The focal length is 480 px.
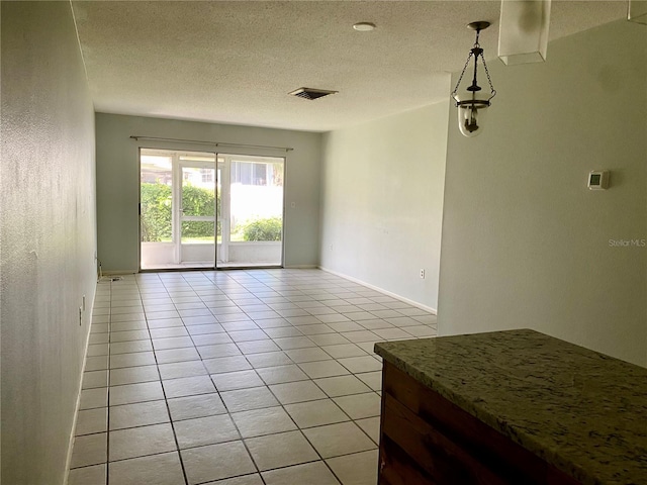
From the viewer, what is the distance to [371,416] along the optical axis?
2.80 m

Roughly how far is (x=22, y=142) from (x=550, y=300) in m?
3.03

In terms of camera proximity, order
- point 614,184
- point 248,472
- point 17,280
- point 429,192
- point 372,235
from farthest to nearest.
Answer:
1. point 372,235
2. point 429,192
3. point 614,184
4. point 248,472
5. point 17,280

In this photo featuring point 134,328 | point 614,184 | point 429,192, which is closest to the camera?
point 614,184

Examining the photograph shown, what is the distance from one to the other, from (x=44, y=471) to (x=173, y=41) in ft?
9.58

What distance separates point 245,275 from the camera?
25.0 feet

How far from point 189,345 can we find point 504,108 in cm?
310

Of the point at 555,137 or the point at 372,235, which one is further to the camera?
the point at 372,235

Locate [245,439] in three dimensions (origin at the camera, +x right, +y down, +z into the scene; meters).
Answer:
(-0.41, 1.03, 2.49)

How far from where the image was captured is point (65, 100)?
7.76 feet

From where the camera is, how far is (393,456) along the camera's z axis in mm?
1478

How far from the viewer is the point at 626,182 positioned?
2.69 meters

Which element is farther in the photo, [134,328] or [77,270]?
[134,328]

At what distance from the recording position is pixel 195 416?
271cm

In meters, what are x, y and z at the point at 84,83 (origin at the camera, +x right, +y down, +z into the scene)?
(-2.09, -1.39, 4.17)

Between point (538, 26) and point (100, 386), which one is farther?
point (100, 386)

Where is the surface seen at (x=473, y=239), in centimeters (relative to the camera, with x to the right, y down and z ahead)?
(119, -2, 379)

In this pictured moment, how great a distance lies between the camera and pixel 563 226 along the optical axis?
3043mm

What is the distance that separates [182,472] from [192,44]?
2.84 meters

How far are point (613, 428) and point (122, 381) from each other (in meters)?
2.98

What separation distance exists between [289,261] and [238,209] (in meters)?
1.30

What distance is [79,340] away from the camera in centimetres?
298

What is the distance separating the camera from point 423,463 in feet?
4.40
